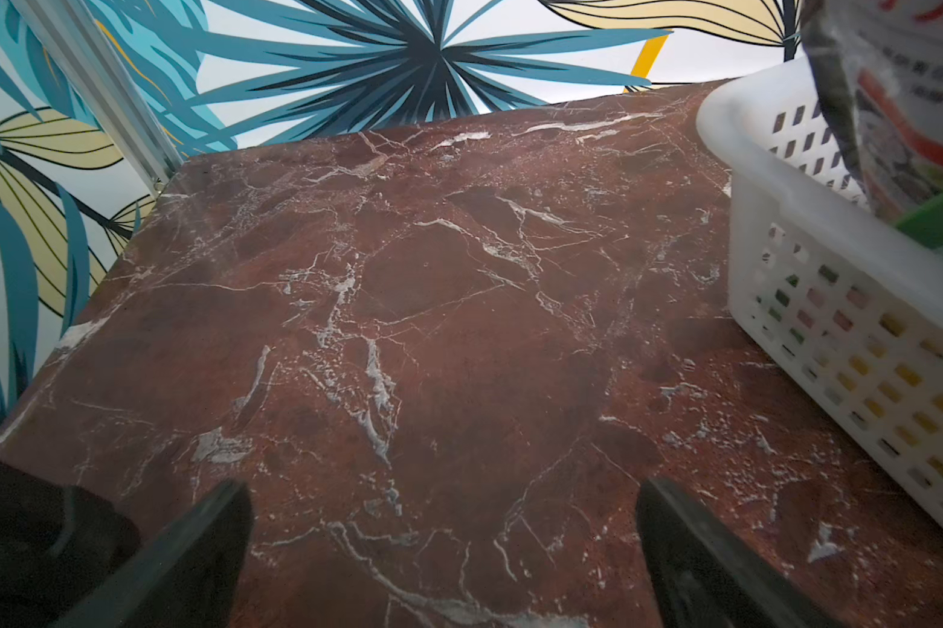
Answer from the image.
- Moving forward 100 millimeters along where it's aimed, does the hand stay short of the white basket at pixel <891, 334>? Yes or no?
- no
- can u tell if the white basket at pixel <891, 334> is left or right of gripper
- Should be right.
